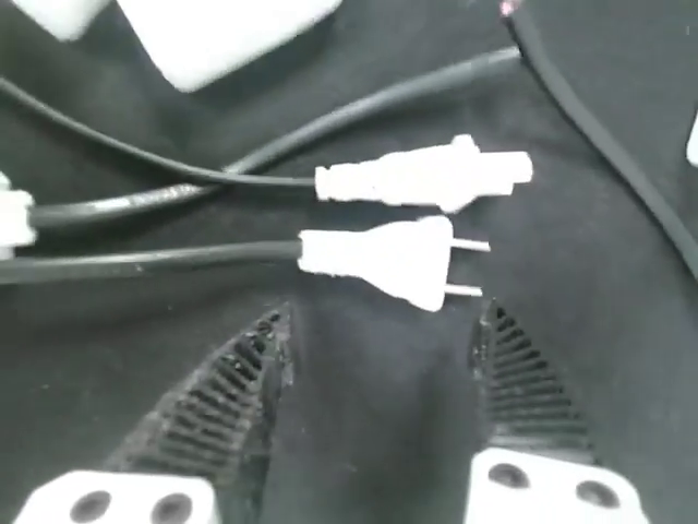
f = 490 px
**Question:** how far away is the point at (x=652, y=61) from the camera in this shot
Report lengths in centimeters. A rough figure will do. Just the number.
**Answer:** 14

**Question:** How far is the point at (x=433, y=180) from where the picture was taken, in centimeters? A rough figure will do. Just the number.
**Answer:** 12

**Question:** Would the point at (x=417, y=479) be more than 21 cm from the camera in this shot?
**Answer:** no

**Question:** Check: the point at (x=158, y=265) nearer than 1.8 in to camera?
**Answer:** no

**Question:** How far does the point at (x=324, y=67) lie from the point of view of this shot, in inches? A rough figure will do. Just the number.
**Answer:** 5

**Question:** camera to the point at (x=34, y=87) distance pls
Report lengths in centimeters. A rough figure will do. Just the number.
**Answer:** 12

